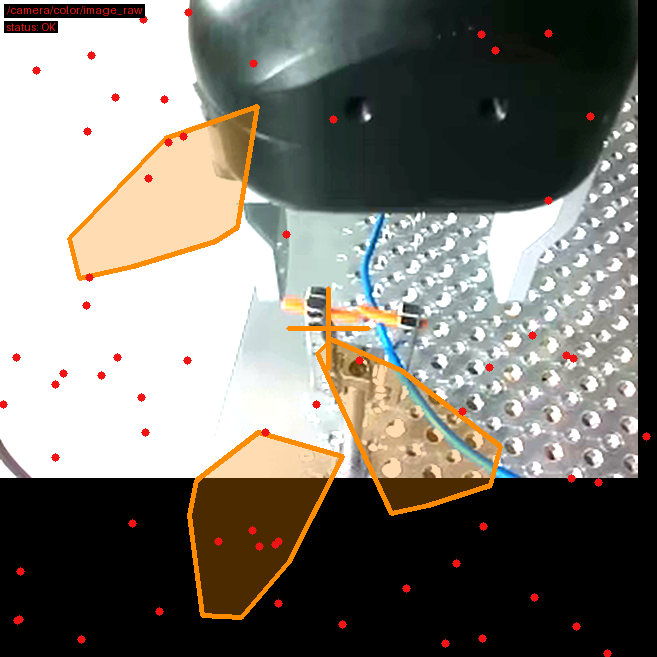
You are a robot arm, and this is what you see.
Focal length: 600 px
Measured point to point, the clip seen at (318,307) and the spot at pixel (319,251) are 208 millimetres apart.
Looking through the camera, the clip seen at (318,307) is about 165 millimetres away.
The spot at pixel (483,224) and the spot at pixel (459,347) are 87 millimetres apart.
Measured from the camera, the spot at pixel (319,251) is 373 millimetres away.
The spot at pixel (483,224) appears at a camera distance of 381 millimetres.
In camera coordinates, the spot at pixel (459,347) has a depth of 337 millimetres.
